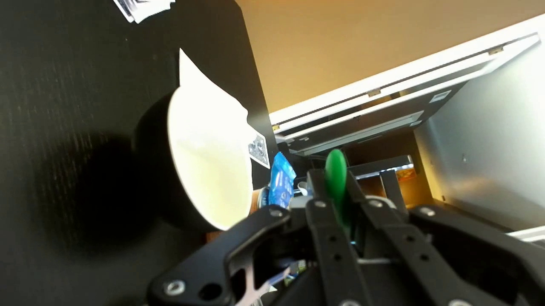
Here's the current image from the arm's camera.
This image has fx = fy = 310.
<question>The green spoon @ x=337, y=168 closer than 6.9 centimetres to the lens?</question>
<answer>no</answer>
<question>i need the depth for point x=139, y=110
I need it in cm. No need to be exact. Say it as you would aloud.</question>
<answer>twenty-seven centimetres</answer>
<question>Please compare point x=265, y=123 and point x=102, y=106 and say which is nearer to the camera.</question>
<answer>point x=102, y=106</answer>
